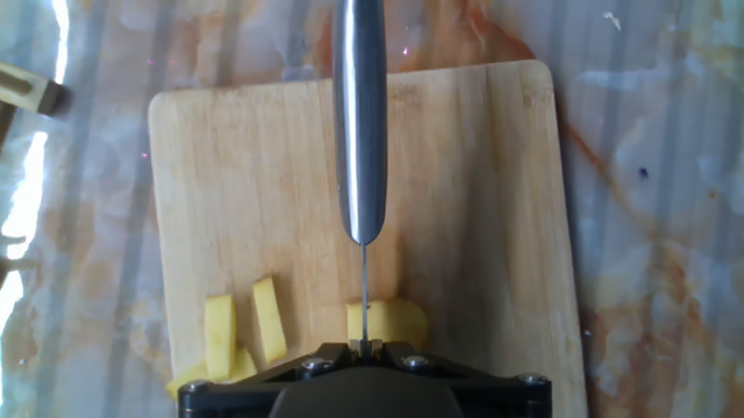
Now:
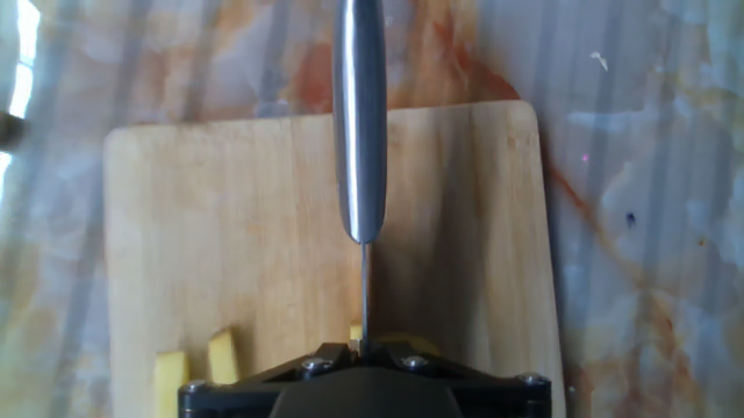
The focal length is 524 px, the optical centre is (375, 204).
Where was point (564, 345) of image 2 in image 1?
[578, 292]
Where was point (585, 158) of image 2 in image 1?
[599, 116]
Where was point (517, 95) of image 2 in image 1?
[533, 55]
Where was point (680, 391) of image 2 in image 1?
[690, 335]
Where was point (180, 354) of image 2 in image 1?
[228, 297]
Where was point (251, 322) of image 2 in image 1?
[290, 270]
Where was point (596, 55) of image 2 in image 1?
[609, 15]
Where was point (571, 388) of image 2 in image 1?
[587, 332]
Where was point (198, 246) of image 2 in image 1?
[236, 203]
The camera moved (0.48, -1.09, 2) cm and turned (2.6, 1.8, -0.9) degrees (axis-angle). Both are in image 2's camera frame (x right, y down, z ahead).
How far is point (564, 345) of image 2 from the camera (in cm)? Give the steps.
Match in image 1: (578, 292)
Lens distortion: small
With the camera's turn undone = (578, 292) rotated by (-2.6, -1.8, 0.9) degrees = (559, 319)
Parallax in y = 319 − 345 = -26 px
Pixels from centre = 319 − 204 = 115 px
Depth = (focal length × move down − pixels from centre × move ahead) / parallax = (524 × (-1.09) − 115 × 2) / (-26) = (-571.16 − 230) / (-26) = -801.16 / (-26) = 30.8 cm
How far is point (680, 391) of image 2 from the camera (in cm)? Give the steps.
Match in image 1: (690, 335)
Lens distortion: small
With the camera's turn undone = (690, 335) rotated by (-2.6, -1.8, 0.9) degrees = (670, 363)
Parallax in y = 363 − 391 = -28 px
Pixels from centre = 363 − 204 = 159 px
Depth = (focal length × move down − pixels from centre × move ahead) / parallax = (524 × (-1.09) − 159 × 2) / (-28) = (-571.16 − 318) / (-28) = -889.16 / (-28) = 31.8 cm
